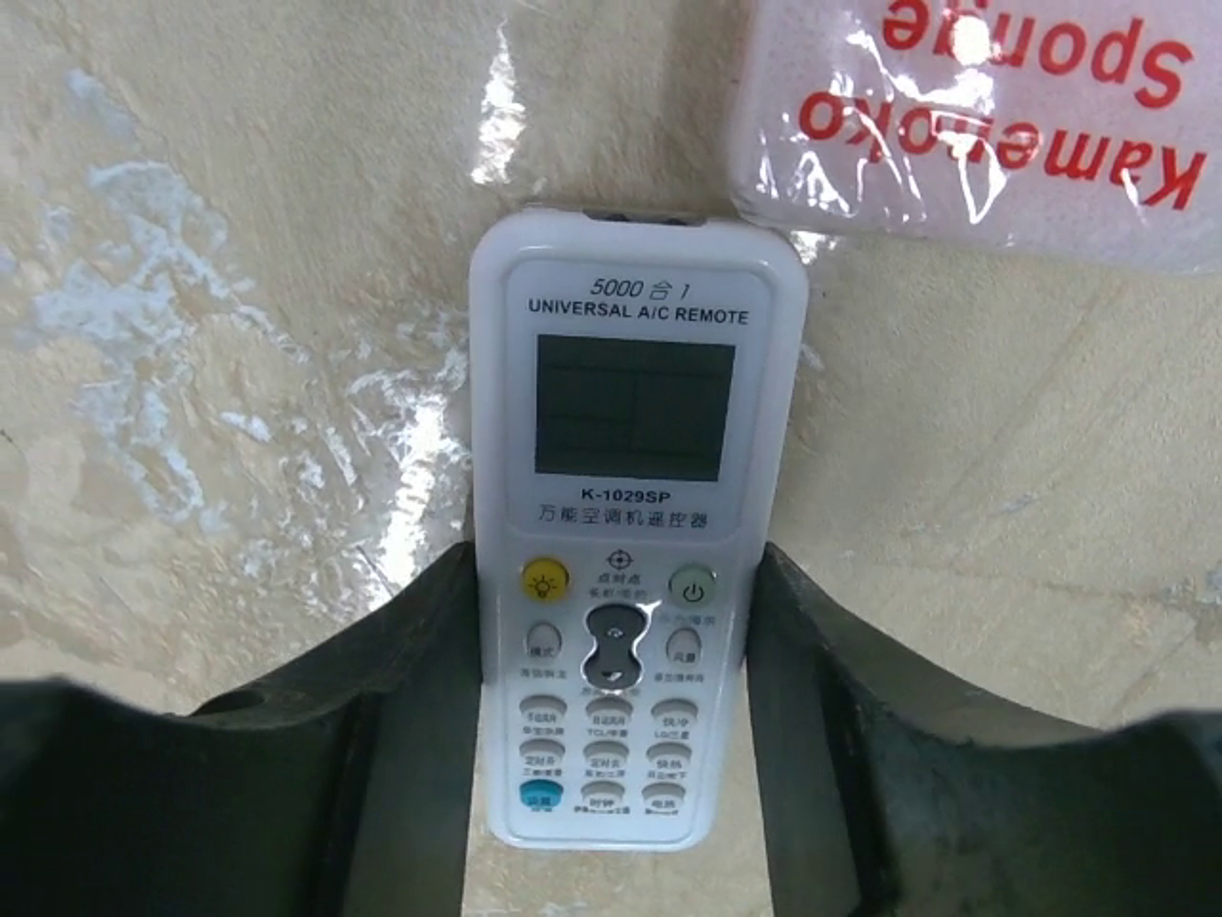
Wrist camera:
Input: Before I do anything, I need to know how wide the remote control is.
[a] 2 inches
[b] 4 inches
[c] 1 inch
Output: [a] 2 inches
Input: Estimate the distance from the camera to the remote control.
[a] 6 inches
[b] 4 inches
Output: [b] 4 inches
